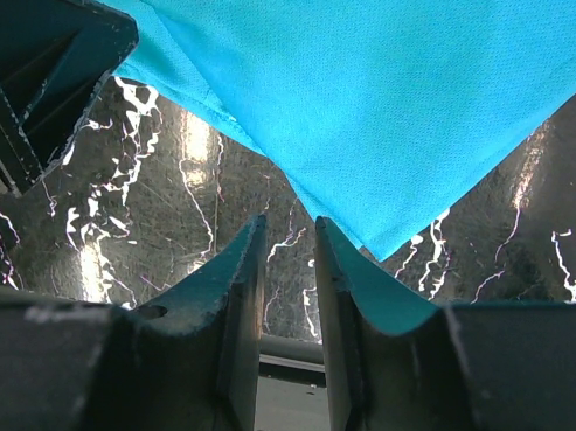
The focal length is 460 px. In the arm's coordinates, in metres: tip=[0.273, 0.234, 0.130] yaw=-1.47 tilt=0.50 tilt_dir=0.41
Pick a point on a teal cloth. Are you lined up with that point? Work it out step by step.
Teal cloth: at (379, 35)
Where the gripper would land: (317, 145)
Offset right in the picture ≈ 0.026 m
Offset up in the picture ≈ 0.053 m
Picture right, in the arm's axes = (cos(yaw), sin(yaw)) = (cos(-1.47), sin(-1.47)) = (0.101, -0.995)
Picture up, in the arm's axes = (-sin(yaw), cos(yaw)) = (0.995, 0.101)
Move = offset right × picture right + offset up × picture up = 0.026 × (0.101, -0.995) + 0.053 × (0.995, 0.101) = (0.055, -0.021) m
New position = tip + move = (0.273, 0.234) + (0.055, -0.021) = (0.328, 0.213) m
Length of the move = √(0.055² + (-0.021)²) = 0.059 m
Lined up (within 0.02 m)? 0.059 ≥ 0.02, so no
